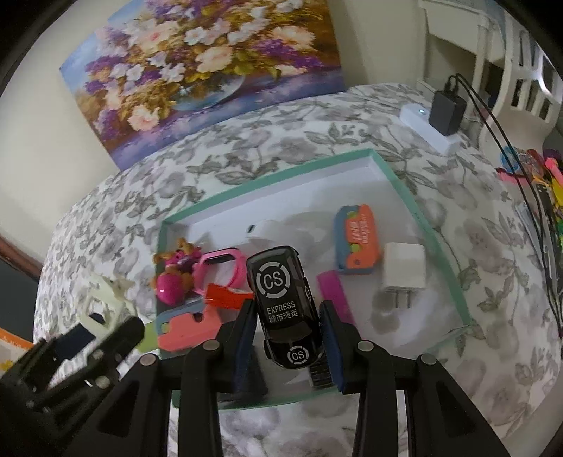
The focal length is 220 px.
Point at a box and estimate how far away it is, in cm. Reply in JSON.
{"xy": [267, 183], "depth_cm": 25.6}
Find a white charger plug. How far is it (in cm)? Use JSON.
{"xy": [403, 270], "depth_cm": 17.0}
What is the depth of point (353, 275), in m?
0.201
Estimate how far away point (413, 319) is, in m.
0.172
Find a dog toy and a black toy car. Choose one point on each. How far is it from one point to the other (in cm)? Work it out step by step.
Dog toy: at (176, 273), depth: about 20.9 cm
Black toy car: at (285, 302), depth: about 10.7 cm
Difference in the image plane: about 11.5 cm
Depth difference = 20.9 - 10.7 = 10.2 cm
Straight-line distance = sqrt(difference in the image plane^2 + depth difference^2) = sqrt(11.5^2 + 10.2^2) = 15.4 cm
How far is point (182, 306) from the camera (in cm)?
19.9
